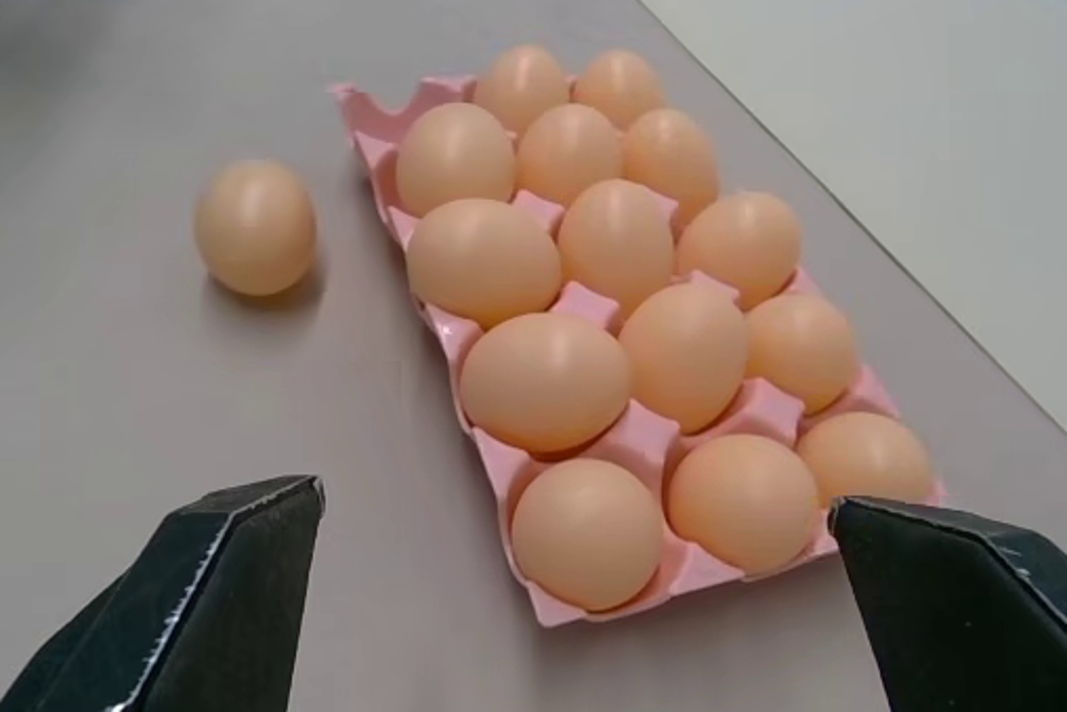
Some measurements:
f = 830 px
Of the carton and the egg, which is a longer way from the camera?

The egg.

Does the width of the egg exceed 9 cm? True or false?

False.

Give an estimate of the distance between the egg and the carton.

Around 14.6 cm.

